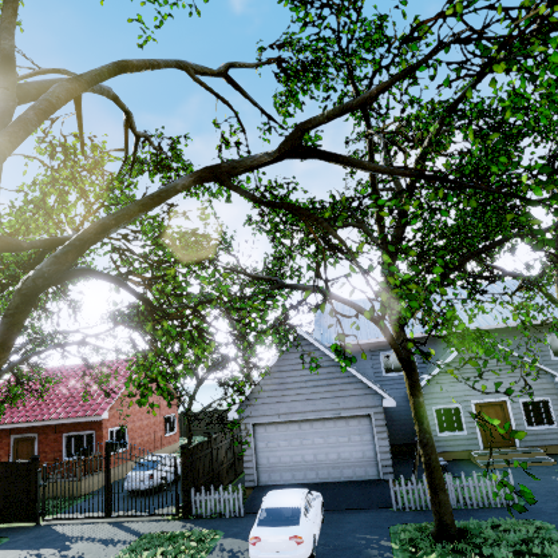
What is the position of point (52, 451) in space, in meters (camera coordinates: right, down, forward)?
(-12.70, 9.64, 23.84)

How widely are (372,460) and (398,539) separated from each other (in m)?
4.66

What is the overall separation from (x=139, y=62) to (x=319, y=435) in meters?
15.3

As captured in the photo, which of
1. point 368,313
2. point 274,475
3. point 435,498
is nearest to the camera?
point 368,313

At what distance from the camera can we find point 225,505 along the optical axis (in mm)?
16922

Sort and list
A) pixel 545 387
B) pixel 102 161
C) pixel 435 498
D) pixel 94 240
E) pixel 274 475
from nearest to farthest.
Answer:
pixel 94 240
pixel 102 161
pixel 435 498
pixel 274 475
pixel 545 387

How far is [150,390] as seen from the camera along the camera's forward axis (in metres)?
8.47

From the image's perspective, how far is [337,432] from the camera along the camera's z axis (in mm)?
17868

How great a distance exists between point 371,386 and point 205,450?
779 cm

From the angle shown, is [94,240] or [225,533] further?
[225,533]

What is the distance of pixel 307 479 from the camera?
58.2 ft

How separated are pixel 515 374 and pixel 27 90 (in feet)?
75.0

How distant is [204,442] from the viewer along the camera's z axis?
18.9 m

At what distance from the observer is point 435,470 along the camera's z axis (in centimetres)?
1265

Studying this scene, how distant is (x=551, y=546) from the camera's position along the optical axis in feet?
37.2

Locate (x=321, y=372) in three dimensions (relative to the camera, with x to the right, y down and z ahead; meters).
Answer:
(1.78, 3.95, 18.34)

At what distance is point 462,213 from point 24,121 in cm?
1038

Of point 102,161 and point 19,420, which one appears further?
point 19,420

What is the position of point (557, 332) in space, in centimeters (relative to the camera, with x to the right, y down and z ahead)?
(531, 101, 841)

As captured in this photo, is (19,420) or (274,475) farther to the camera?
(19,420)

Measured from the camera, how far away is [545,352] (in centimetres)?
2415

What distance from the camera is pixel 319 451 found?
1786cm

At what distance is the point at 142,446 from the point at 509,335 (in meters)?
23.1
